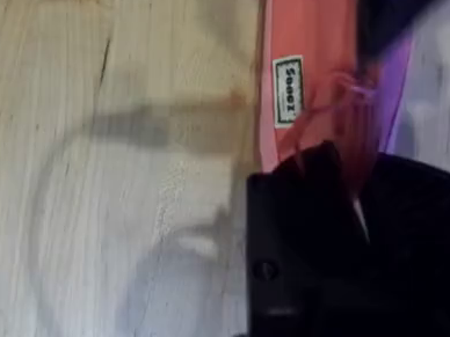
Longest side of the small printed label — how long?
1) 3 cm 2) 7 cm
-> 1
